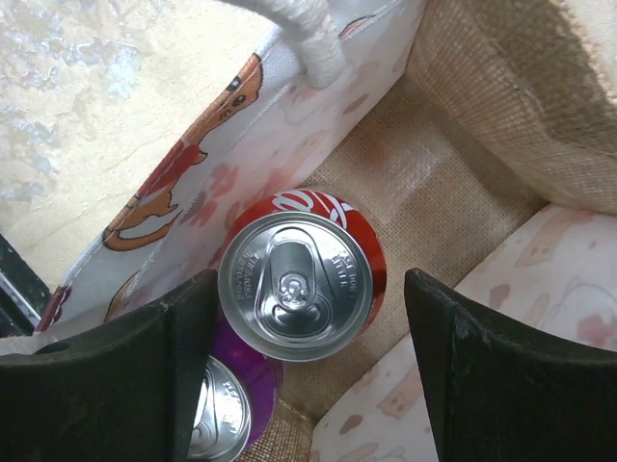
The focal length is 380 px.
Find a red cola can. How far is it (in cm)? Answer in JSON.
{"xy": [303, 269], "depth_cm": 12.9}
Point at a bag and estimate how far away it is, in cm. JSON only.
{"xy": [494, 127], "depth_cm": 13.9}
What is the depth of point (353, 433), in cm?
20.2
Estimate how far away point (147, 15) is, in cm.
23.5
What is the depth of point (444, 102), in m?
0.176
